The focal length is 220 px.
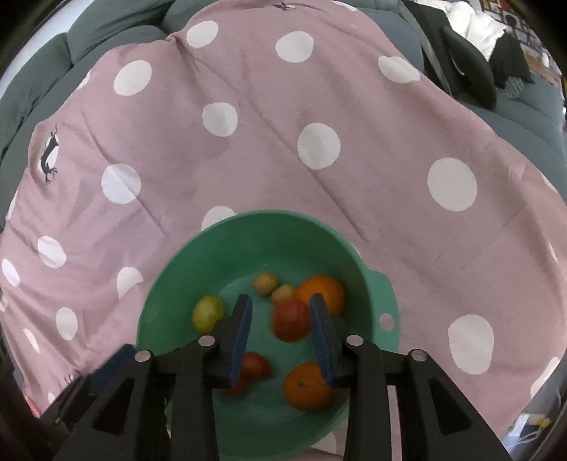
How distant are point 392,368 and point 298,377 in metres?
0.098

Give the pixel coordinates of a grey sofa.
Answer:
[35, 71]

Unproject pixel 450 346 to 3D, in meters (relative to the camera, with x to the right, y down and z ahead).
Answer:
(0.170, 0.105, 0.153)

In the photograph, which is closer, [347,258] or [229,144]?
[347,258]

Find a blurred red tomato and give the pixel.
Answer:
(291, 318)

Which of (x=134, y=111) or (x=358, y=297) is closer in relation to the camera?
(x=358, y=297)

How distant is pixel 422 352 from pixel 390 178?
0.235 meters

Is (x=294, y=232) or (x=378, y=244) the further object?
(x=378, y=244)

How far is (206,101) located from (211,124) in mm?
45

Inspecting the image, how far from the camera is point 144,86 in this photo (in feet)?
0.718

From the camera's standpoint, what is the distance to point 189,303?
219 millimetres

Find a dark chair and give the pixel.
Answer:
(468, 71)

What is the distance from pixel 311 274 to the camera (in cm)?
21.3

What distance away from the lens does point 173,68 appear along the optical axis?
0.787 ft

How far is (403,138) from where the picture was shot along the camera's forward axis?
0.231 metres

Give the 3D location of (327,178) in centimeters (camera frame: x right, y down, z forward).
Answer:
(6.2, -8.8, 28.8)

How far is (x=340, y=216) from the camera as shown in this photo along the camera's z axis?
283 mm

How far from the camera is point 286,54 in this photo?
25.7 centimetres

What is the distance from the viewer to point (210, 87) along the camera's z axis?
294 mm

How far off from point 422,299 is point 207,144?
376 mm
